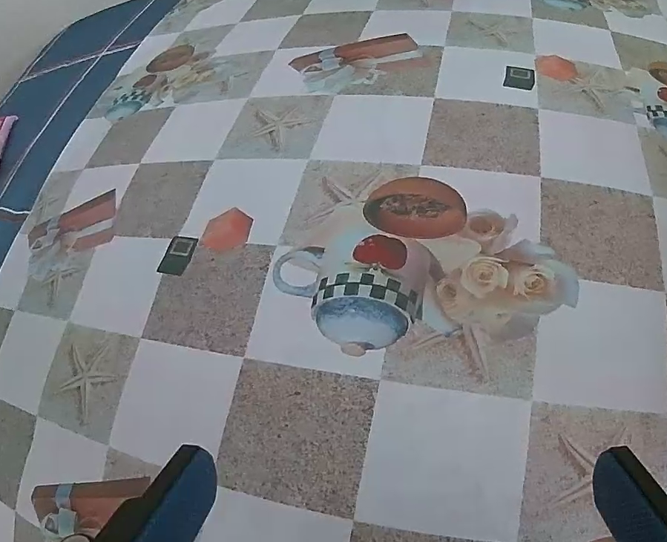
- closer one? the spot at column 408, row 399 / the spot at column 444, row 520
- The spot at column 444, row 520.
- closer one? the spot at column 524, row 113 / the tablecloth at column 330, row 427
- The tablecloth at column 330, row 427.
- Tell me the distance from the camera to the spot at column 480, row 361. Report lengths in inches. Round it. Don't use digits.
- Seven inches.
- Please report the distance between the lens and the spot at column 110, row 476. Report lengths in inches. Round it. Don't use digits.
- Eight inches.
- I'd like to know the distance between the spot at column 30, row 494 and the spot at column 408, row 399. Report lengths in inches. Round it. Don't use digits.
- Nine inches.
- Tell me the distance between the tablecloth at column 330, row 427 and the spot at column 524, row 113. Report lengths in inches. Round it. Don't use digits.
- Eight inches.
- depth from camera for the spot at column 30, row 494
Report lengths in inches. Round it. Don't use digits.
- Eight inches.
